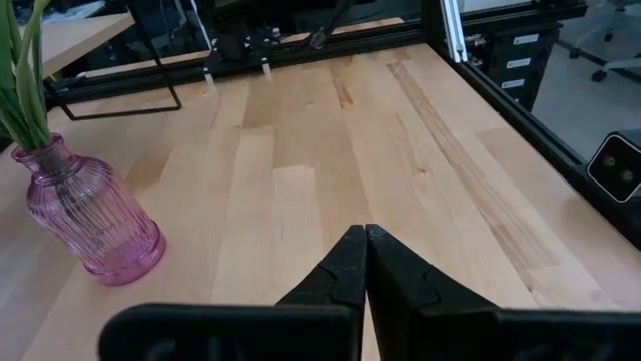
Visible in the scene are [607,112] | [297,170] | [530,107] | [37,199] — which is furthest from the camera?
[607,112]

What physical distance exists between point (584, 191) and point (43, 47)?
1.847 ft

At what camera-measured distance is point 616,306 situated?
8.40 inches

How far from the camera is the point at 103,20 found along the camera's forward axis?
413mm

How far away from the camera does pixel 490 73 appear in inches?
25.20

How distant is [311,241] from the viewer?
0.29 metres

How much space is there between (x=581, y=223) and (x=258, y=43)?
1.838ft

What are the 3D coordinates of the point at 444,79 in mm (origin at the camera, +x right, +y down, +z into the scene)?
(182, -157, 486)

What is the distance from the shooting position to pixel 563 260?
0.24 meters

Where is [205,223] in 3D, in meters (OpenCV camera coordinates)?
(-0.118, 0.039, 0.324)

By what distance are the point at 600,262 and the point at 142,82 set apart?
700 mm

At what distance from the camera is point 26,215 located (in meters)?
0.37

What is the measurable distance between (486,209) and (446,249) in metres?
0.06

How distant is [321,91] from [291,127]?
0.10 meters

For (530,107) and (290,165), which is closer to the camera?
(290,165)

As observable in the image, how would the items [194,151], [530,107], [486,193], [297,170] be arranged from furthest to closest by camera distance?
[530,107]
[194,151]
[297,170]
[486,193]

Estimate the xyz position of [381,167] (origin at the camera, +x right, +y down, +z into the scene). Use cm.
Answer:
(6.2, -1.7, 35.1)

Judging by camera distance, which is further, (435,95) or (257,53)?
(257,53)

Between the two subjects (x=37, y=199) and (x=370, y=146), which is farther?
(x=370, y=146)

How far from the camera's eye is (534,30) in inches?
23.35

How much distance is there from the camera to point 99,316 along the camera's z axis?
0.26 metres

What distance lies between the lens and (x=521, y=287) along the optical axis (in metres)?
0.23

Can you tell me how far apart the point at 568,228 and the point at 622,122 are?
202.6cm
